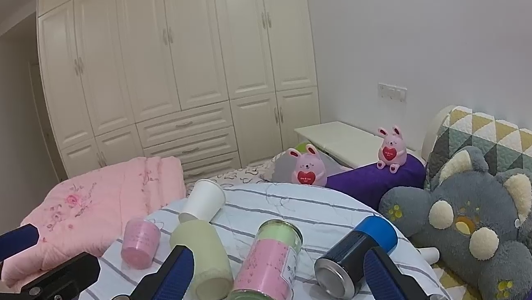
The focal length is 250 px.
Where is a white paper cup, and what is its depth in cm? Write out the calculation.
Pixel: (205, 199)
Edge pixels: (188, 197), (217, 212)
Size in the image = √((217 − 188)² + (212 − 197)²) = 33 px
Physical size ≈ 6.2 cm
Depth = focal length × physical size ÷ size in the image = 250 × 6.2 ÷ 33 = 47.0 cm
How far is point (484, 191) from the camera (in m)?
0.559
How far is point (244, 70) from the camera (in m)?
1.904
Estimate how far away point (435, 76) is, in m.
0.970
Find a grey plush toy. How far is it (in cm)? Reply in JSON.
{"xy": [477, 216], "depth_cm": 56.2}
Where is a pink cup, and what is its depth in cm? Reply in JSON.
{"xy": [139, 243], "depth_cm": 36.2}
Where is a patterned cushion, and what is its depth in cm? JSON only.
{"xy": [477, 128], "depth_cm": 70.2}
